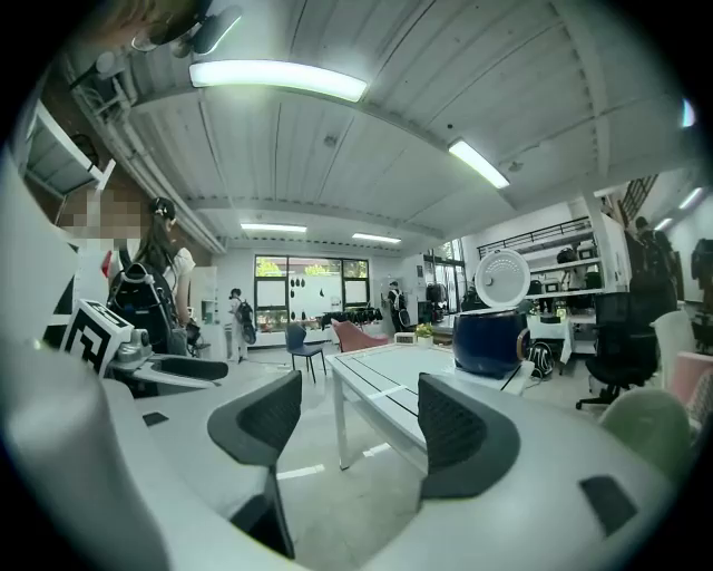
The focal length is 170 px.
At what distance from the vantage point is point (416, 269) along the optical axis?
5.50 meters

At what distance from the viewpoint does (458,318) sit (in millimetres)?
587

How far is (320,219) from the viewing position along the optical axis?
3110 millimetres

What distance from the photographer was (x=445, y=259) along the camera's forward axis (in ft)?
17.00

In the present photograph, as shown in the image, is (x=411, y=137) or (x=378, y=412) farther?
(x=411, y=137)

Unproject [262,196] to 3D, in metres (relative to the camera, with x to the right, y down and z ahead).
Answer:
(-1.584, -1.564, 2.360)

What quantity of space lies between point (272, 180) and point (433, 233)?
375.1 cm

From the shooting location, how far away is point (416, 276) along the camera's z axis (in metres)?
5.47

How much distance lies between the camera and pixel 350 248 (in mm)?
4920

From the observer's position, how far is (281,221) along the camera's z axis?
3073 mm

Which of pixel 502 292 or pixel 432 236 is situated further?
pixel 432 236

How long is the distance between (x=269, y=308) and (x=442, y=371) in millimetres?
4383

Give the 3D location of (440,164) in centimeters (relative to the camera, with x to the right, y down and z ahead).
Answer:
(112.0, -170.5, 181.3)

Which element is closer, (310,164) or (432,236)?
(310,164)

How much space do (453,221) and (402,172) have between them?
216.4cm

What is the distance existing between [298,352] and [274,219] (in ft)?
8.35

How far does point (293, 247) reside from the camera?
4.30m

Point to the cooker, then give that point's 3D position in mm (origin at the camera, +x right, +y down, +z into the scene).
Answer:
(490,341), at (427, 164, 444)
